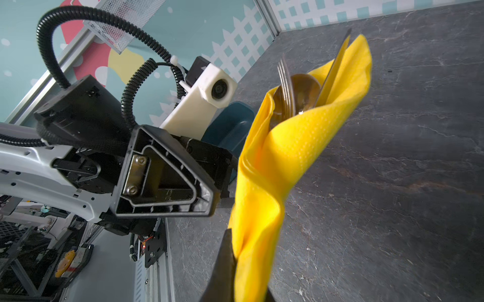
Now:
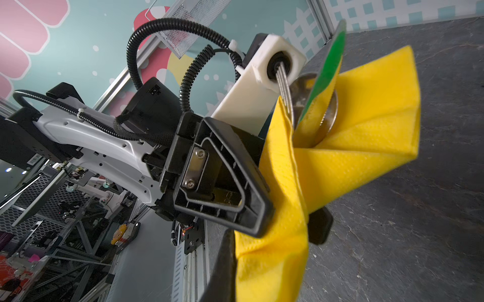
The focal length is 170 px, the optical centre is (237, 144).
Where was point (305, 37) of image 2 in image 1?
[255, 34]
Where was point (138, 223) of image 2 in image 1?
[90, 246]
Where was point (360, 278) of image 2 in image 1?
[309, 250]
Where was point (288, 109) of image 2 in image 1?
moved
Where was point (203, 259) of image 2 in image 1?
[166, 268]
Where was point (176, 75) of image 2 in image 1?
[120, 73]
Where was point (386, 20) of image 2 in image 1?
[320, 18]
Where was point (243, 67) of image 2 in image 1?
moved
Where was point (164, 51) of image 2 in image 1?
[102, 47]
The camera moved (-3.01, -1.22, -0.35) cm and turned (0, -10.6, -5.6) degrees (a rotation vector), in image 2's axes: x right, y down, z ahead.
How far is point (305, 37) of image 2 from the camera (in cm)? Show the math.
Same point in image 1: (255, 34)
Lens distortion: small, but non-square pixels can throw off triangulation
Estimated depth ≈ 69.0 cm
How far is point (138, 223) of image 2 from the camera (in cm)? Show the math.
Same point in image 1: (90, 246)
Lens distortion: small, but non-square pixels can throw off triangulation
Estimated depth ≈ 79.5 cm
